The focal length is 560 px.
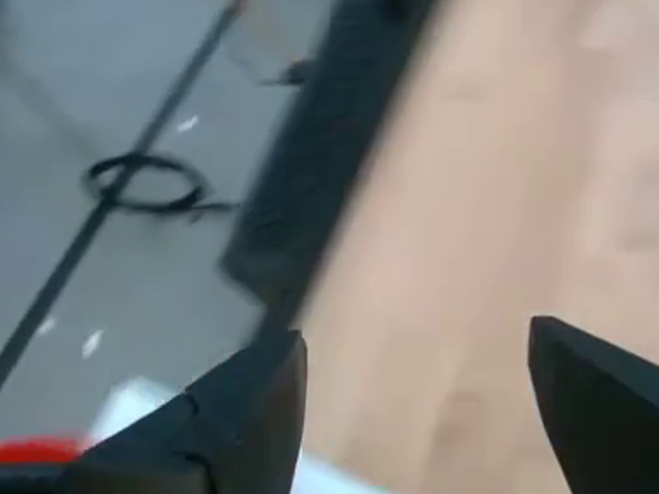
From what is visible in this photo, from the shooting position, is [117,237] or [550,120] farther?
[117,237]

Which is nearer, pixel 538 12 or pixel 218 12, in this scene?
pixel 538 12

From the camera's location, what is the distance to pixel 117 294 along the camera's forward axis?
1.58m

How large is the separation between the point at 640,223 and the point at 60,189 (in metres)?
1.85

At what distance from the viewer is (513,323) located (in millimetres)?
346

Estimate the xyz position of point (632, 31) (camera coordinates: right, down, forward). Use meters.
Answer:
(0.244, -0.173, 0.428)

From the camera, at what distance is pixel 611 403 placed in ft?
0.24

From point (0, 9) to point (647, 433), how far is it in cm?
308.6

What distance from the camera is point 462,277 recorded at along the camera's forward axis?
0.37 meters

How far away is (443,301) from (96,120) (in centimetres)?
188.2

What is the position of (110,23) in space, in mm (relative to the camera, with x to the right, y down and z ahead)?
(-864, -889, 2233)

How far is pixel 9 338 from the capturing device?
161.7 cm

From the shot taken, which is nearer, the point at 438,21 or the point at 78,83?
the point at 438,21

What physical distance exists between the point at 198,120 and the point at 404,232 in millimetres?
1545

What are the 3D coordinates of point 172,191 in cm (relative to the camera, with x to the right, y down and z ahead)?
(-46.2, -16.6, 167.1)

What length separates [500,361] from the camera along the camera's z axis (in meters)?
0.34

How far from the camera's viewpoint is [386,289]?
38.3cm

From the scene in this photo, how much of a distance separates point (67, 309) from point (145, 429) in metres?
1.70

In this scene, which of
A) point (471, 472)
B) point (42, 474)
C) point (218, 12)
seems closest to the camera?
point (42, 474)

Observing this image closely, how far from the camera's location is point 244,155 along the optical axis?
1.69 meters

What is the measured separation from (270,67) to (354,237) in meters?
1.56

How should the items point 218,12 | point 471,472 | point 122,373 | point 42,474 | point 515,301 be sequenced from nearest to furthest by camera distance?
1. point 42,474
2. point 471,472
3. point 515,301
4. point 122,373
5. point 218,12

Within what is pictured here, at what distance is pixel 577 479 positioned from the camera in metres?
0.09
